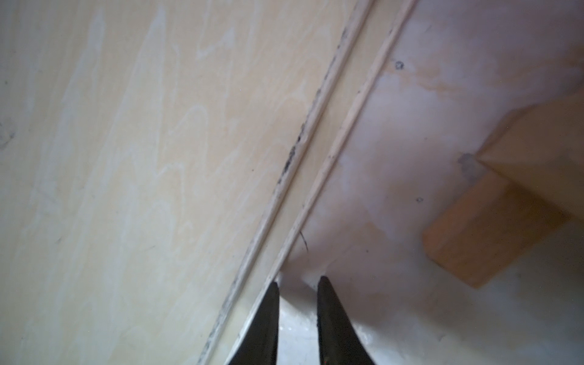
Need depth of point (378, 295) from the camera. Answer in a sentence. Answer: The estimated depth of point (378, 295) from the camera is 9.1 centimetres.
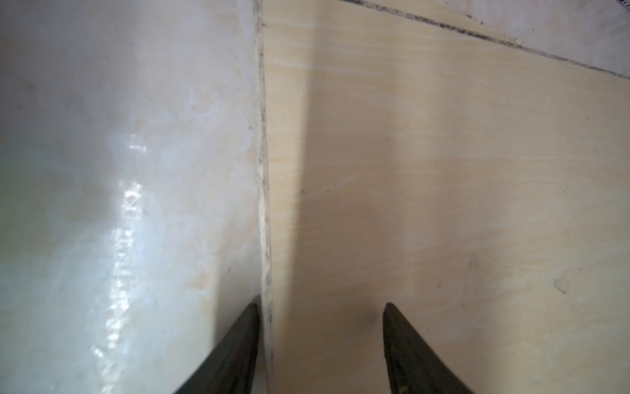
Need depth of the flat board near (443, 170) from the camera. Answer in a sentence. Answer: The estimated depth of the flat board near (443, 170) from the camera is 13.2 centimetres.
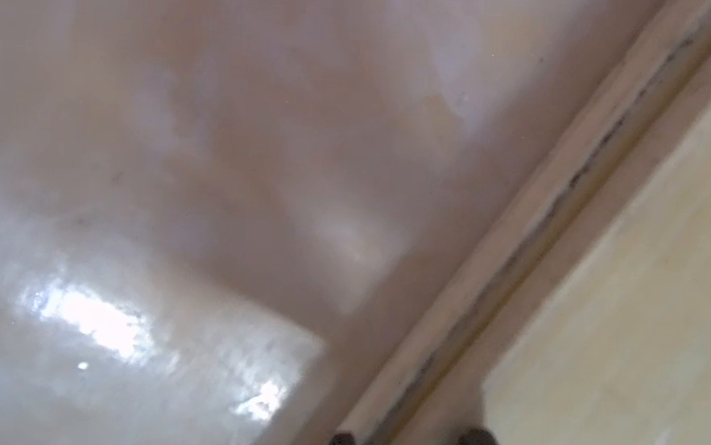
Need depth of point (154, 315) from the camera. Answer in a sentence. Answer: The estimated depth of point (154, 315) from the camera is 10.5 centimetres.
